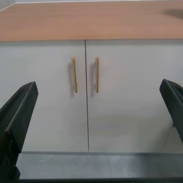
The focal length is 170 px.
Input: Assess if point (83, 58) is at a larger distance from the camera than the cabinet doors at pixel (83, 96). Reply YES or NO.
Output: NO.
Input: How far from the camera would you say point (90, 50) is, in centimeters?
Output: About 55.0 cm.
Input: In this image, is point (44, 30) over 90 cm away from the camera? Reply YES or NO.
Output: NO.
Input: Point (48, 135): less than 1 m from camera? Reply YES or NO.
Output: YES.
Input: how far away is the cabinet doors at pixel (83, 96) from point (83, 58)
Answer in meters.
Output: About 0.167 m.
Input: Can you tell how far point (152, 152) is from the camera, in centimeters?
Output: About 91.7 cm.
